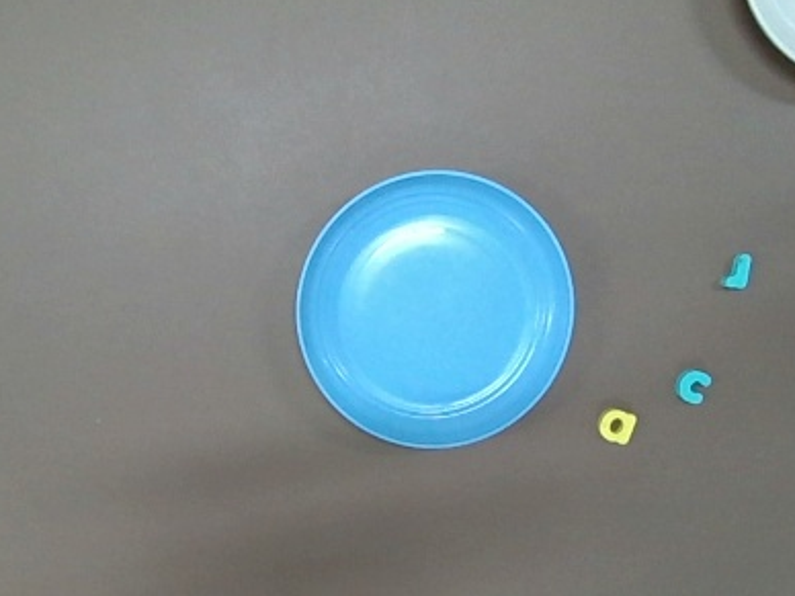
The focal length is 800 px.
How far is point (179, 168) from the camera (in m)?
0.569
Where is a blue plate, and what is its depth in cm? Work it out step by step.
Pixel: (437, 298)
Opposite edges: (298, 309), (574, 309)
Apparent span = 574 - 298 = 276 px
True span: about 19.6 cm
Distance from the camera = focal length * true span / apparent span = 800 * 19.6 / 276 = 56.8 cm
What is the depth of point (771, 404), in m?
0.598
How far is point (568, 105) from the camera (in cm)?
56.2
